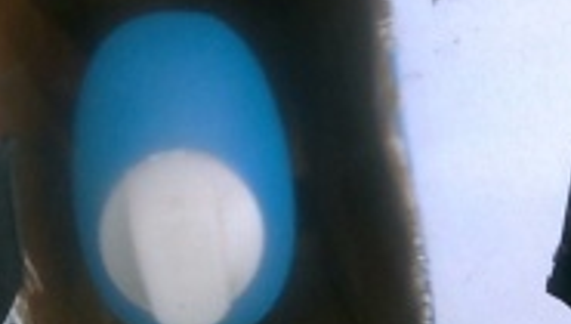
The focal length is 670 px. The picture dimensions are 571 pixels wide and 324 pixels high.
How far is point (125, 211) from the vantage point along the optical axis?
130 millimetres

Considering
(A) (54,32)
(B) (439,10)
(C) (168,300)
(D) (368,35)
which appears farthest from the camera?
(B) (439,10)

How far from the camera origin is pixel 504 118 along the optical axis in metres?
0.34

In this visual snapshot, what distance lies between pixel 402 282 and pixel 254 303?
0.162ft

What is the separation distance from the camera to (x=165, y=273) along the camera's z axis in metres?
0.13

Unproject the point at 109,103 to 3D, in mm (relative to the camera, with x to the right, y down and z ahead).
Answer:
(-40, -13, 149)

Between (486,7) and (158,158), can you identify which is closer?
(158,158)

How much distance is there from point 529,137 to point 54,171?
0.787 feet

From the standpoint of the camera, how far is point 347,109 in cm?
20.1

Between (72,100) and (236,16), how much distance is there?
0.335ft

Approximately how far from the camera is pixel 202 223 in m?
0.13

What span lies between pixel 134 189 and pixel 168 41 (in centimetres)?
4.2

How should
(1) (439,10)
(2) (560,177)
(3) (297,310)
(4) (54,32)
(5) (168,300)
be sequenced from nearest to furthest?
(5) (168,300) → (4) (54,32) → (3) (297,310) → (1) (439,10) → (2) (560,177)

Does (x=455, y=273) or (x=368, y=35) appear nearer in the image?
(x=368, y=35)

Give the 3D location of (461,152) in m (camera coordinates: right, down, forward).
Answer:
(0.086, -0.005, 0.342)

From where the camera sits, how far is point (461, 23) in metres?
0.33

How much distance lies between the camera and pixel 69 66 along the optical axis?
0.24m

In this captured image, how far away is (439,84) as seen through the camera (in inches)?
13.20

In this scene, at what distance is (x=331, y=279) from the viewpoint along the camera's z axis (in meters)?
0.29

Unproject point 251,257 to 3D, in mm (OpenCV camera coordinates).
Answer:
(-7, 19, 134)

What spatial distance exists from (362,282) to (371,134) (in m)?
0.07

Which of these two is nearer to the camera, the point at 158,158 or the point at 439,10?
the point at 158,158

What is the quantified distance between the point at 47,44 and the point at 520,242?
252 millimetres
